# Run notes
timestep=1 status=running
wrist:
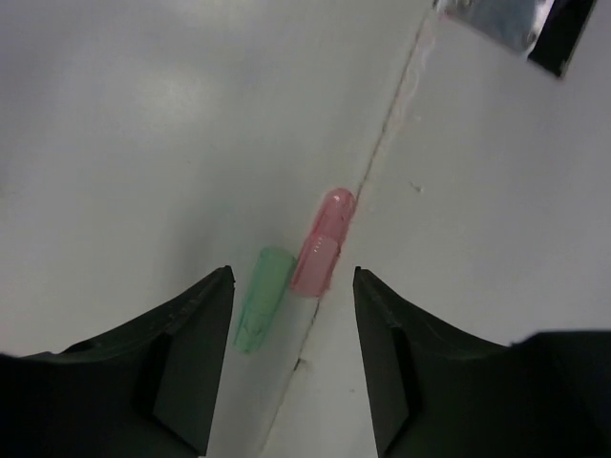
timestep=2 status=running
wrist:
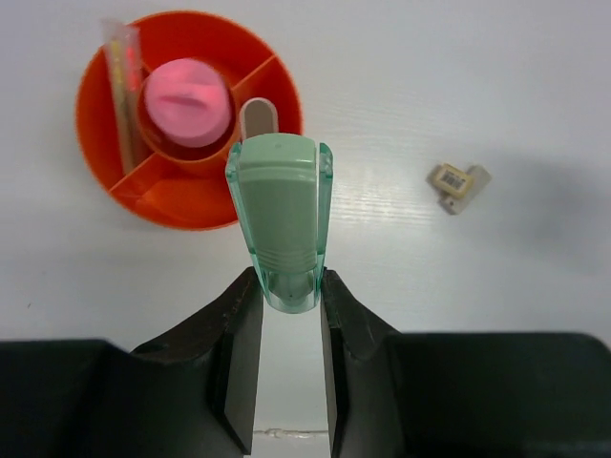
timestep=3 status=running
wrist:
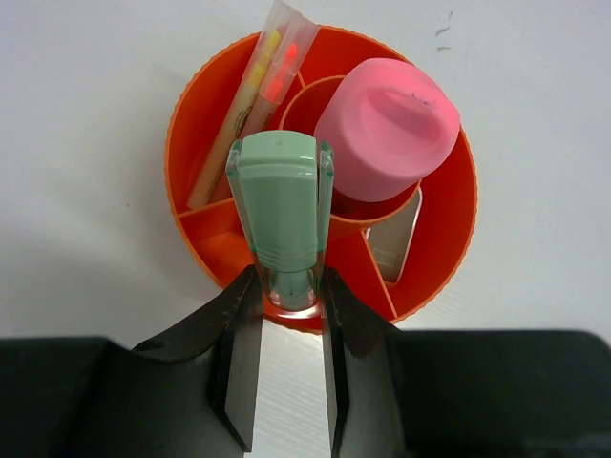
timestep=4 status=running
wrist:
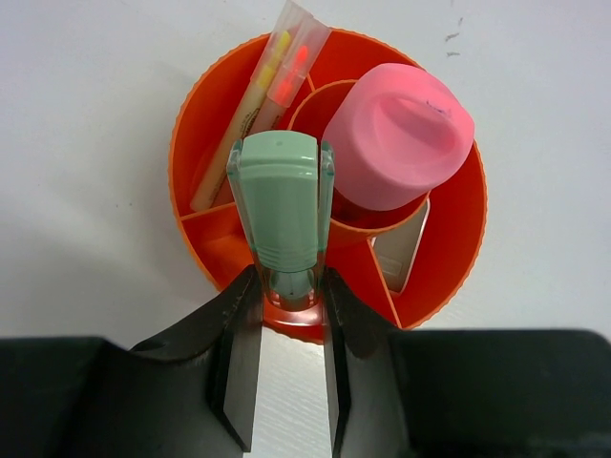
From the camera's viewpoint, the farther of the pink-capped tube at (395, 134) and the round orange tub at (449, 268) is the round orange tub.
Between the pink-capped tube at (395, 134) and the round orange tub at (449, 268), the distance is 0.10 m.
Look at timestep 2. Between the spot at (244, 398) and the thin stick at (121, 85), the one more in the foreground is the spot at (244, 398).
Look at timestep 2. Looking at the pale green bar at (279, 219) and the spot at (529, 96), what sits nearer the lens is the pale green bar at (279, 219).
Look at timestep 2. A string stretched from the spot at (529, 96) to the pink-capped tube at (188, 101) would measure 0.36 m.
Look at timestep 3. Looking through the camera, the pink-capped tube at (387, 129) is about 0.11 m away.
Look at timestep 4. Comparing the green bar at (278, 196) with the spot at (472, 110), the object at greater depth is the spot at (472, 110).
